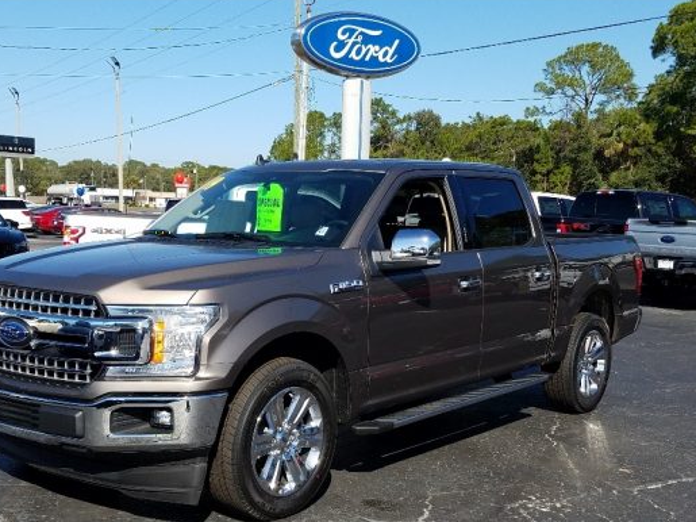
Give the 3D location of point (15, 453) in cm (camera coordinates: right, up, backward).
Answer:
(-172, -99, -420)

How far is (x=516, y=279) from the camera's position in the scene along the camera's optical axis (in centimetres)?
600

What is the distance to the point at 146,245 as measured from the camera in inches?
193

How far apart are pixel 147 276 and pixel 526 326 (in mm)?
3208

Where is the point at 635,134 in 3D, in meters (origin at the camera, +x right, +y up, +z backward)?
(17.57, 7.71, -51.62)

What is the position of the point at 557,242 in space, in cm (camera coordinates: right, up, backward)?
(170, 15, -683)

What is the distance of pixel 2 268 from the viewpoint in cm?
436

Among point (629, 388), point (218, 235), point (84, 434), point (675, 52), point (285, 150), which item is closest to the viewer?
point (84, 434)

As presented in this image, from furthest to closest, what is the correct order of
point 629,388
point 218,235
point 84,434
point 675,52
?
point 675,52
point 629,388
point 218,235
point 84,434

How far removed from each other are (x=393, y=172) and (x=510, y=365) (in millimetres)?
1779

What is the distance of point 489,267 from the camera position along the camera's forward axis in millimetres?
5732

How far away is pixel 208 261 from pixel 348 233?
3.15 ft

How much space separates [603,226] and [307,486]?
13.3 metres

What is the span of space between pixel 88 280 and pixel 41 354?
1.47 feet

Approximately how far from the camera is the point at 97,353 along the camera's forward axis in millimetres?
3843

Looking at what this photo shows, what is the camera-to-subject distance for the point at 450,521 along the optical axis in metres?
4.44

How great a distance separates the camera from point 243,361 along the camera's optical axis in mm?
4022

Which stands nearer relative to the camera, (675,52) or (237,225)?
(237,225)

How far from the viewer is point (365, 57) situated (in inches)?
578

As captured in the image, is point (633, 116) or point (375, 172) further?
point (633, 116)

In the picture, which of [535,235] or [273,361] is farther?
[535,235]

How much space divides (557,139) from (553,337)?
5730cm

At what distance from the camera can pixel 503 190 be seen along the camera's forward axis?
6304 mm
